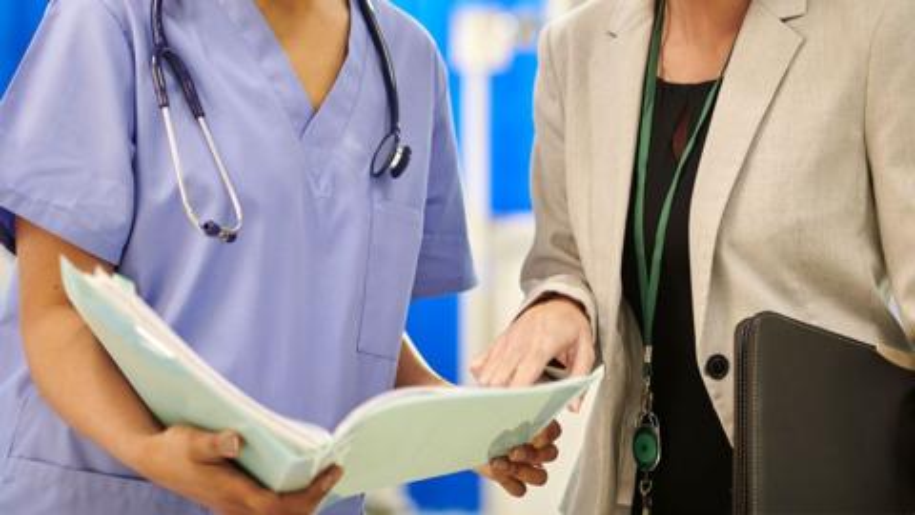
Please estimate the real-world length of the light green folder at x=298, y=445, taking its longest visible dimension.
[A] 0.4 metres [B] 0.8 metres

[A] 0.4 metres

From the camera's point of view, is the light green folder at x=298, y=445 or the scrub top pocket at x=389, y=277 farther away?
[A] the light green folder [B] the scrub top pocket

[B] the scrub top pocket

